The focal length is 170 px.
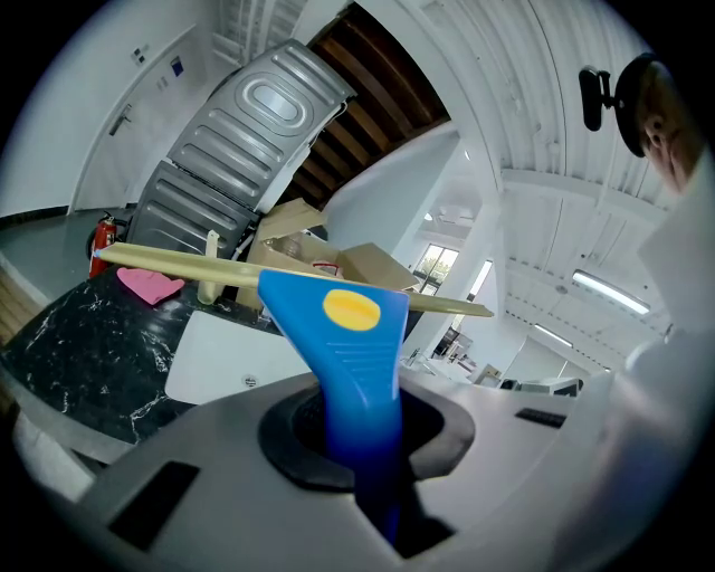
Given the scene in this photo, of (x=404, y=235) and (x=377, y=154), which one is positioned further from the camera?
(x=377, y=154)

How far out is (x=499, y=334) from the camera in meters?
4.494

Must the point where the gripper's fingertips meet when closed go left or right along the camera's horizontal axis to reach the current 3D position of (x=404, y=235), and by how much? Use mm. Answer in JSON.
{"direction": "right", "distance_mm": 309}

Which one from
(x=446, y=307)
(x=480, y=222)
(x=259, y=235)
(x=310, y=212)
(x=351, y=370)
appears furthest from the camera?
(x=480, y=222)

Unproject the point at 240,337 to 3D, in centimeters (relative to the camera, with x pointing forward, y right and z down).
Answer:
(43.8, -35.6, 16.5)

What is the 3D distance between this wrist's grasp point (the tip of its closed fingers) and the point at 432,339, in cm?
159.4

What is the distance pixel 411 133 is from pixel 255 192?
5.146 feet

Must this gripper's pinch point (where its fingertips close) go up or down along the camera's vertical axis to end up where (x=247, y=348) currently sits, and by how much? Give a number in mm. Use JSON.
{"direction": "down", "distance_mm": 145}

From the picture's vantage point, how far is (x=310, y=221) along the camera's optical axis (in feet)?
1.893

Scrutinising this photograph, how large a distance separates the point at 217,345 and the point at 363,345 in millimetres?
527

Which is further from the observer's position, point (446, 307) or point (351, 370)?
point (446, 307)

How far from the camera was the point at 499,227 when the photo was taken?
4.916ft

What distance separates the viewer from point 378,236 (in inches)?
49.51

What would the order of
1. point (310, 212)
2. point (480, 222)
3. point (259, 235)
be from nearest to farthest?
point (259, 235), point (310, 212), point (480, 222)

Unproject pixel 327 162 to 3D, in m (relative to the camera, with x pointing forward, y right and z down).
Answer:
(1.663, -0.345, -1.383)

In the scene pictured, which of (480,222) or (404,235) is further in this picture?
(480,222)

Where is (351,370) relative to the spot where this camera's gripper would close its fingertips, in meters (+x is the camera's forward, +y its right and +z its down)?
(-0.035, -0.011, -0.012)

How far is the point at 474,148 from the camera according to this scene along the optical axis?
1055 millimetres

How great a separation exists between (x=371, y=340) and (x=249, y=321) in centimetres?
52.9

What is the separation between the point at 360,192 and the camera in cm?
179.4

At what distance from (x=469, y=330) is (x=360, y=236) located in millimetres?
5835

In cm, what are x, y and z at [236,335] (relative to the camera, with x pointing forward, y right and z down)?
(43.0, -36.6, 15.7)

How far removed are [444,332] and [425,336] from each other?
21.5 cm

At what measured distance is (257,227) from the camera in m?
0.721

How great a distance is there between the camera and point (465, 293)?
148.0 centimetres

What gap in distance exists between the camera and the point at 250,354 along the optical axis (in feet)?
1.470

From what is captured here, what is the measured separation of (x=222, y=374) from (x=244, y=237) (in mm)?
576
